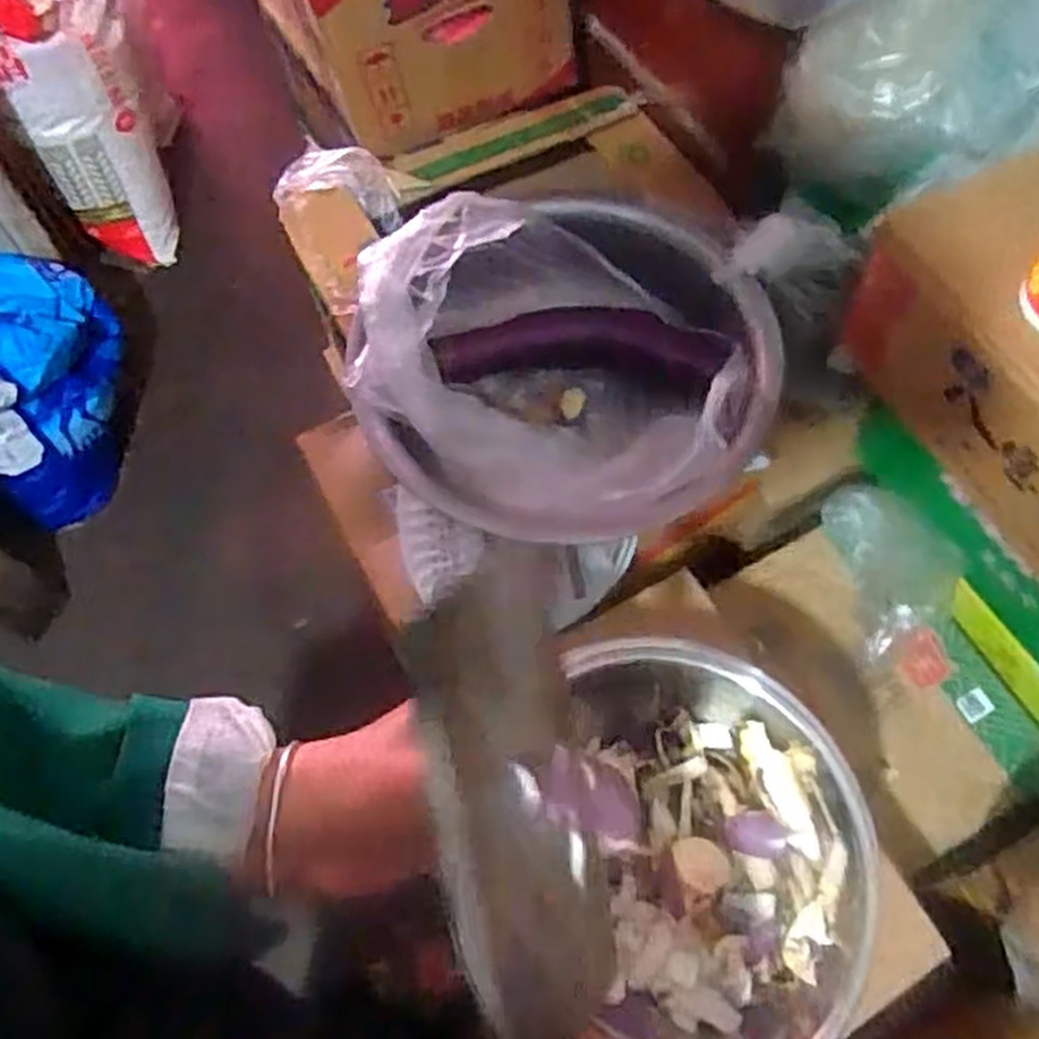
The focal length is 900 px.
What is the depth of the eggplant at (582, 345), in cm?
81.9
